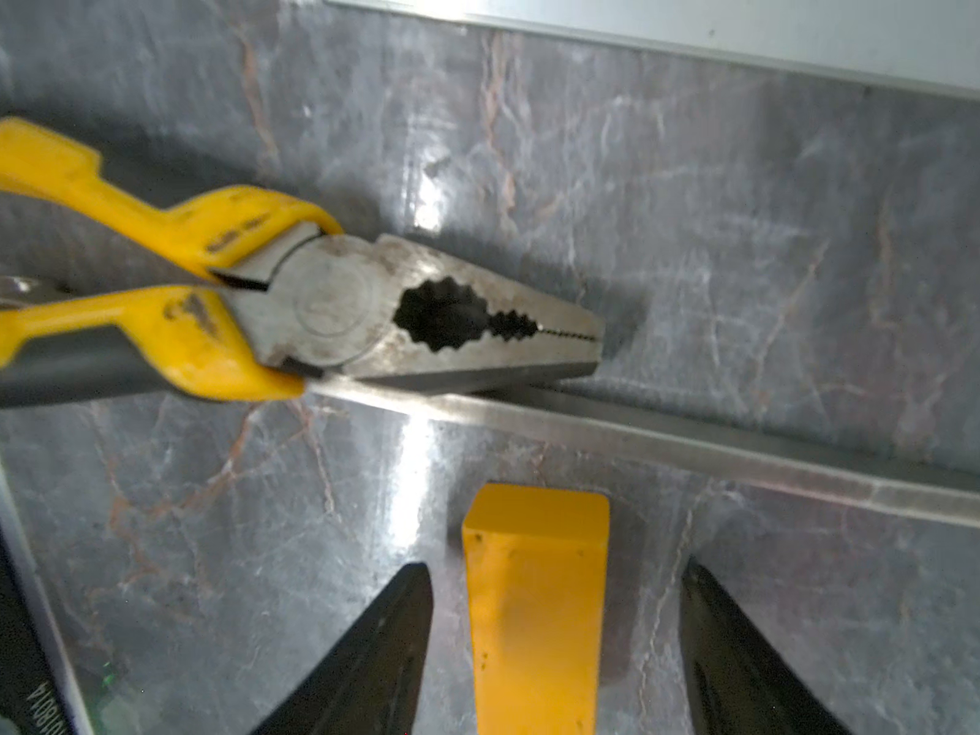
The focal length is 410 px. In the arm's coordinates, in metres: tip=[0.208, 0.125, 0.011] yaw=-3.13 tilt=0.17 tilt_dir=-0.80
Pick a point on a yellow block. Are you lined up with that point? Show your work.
Yellow block: pixel (534, 531)
Spot straight below the gripper: (549, 588)
Offset right in the picture ~ -0.003 m
Offset up in the picture ~ 0.021 m
Picture right, in the arm's axes = (cos(yaw), sin(yaw)) = (cos(-3.13), sin(-3.13)) = (-1.000, -0.012)
Picture up, in the arm's axes = (-sin(yaw), cos(yaw)) = (0.012, -1.000)
Move = offset right * picture right + offset up * picture up = -0.003 * (-1.000, -0.012) + 0.021 * (0.012, -1.000) = (0.003, -0.021) m
Goal = tip + move = (0.208, 0.125) + (0.003, -0.021) = (0.211, 0.104) m
Distance to move = sqrt(0.003**2 + (-0.021)**2) = 0.021 m
Lined up (within 0.02 m)? 0.021 >= 0.02, so no
